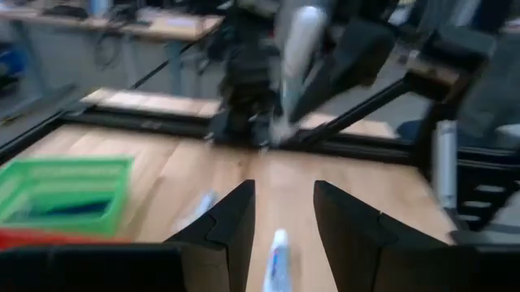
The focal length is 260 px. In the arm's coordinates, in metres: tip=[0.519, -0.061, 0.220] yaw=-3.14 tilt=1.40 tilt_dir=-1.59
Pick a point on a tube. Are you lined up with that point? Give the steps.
Tube: at (277, 264)
Spot straight below the gripper: below the image
Gap right in the image ≈ 0.031 m
Gap up in the image ≈ 0.121 m
Image right, in the arm's axes = (cos(yaw), sin(yaw)) = (cos(-3.14), sin(-3.14)) = (-1.000, -0.002)
Image up, in the arm's axes = (-sin(yaw), cos(yaw)) = (0.002, -1.000)
Move = gap right × image right + gap up × image up = 0.031 × (-1.000, -0.002) + 0.121 × (0.002, -1.000) = (-0.031, -0.121) m
New position = tip + move = (0.519, -0.061) + (-0.031, -0.121) = (0.488, -0.182) m
Distance to move = √((-0.031)² + (-0.121)²) = 0.125 m
Lined up (within 0.02 m)? 0.125 ≥ 0.02, so no
